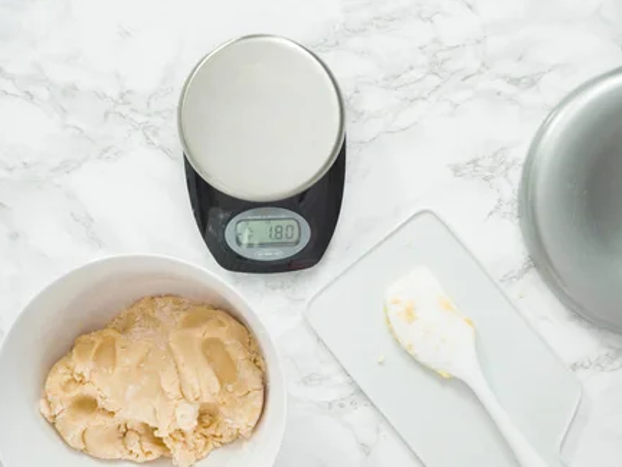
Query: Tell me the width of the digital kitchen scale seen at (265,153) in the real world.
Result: Around 12.7 cm across.
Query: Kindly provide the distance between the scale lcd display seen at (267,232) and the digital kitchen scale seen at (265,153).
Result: 8.5 cm
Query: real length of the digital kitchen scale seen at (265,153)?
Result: I'd guess 18.9 cm.
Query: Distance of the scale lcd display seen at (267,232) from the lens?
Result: Around 107.3 cm.
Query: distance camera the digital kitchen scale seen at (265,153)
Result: The digital kitchen scale seen at (265,153) sits about 101.7 cm away.
